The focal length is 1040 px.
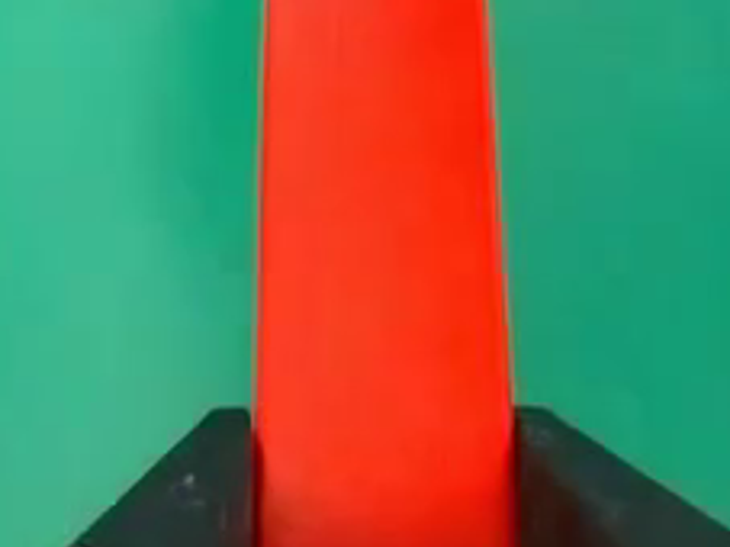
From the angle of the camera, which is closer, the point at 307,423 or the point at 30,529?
the point at 307,423

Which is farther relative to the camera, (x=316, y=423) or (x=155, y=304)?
(x=155, y=304)

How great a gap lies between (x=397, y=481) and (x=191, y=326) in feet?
0.30

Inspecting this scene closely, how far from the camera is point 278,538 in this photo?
9.3cm

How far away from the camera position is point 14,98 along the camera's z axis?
20.0cm

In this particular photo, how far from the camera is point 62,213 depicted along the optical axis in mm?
188

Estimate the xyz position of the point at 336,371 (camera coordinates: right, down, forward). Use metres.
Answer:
(-0.003, 0.009, 0.099)

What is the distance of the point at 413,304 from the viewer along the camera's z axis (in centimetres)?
10.2

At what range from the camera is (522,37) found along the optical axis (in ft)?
0.73

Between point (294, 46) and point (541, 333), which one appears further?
point (541, 333)

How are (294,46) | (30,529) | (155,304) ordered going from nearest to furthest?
(294,46)
(30,529)
(155,304)

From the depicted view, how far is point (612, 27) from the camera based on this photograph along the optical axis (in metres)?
0.23

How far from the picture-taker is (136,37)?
0.694ft

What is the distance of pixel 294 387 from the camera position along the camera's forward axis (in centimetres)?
9.9

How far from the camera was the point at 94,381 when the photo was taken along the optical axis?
172mm

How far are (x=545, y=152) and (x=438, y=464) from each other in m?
0.12

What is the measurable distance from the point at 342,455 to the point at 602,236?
113 millimetres

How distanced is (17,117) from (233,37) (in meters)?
0.05

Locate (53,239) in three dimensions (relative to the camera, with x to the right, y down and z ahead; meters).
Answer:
(-0.057, -0.006, 0.186)

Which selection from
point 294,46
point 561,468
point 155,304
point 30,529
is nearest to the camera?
point 561,468

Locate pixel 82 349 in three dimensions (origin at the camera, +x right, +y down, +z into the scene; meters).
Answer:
(-0.049, 0.013, 0.175)

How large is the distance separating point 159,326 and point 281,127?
7.8 cm

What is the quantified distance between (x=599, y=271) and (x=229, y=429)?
109 millimetres
